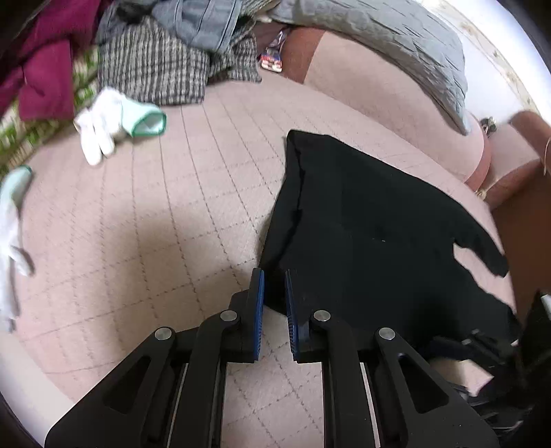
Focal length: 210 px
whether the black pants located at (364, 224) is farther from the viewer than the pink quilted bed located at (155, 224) Yes.
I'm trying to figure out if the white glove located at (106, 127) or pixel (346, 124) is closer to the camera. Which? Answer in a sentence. From the camera's viewpoint, the closer of the white glove located at (106, 127) and pixel (346, 124) is the white glove located at (106, 127).
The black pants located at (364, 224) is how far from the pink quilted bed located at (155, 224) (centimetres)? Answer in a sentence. As the crow flies, the pink quilted bed located at (155, 224) to the black pants located at (364, 224) is 20.8 cm.
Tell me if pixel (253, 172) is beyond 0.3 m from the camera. No.
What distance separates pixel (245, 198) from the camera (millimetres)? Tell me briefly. The camera is separated from pixel (245, 198) by 204 mm.
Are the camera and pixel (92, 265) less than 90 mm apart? No.
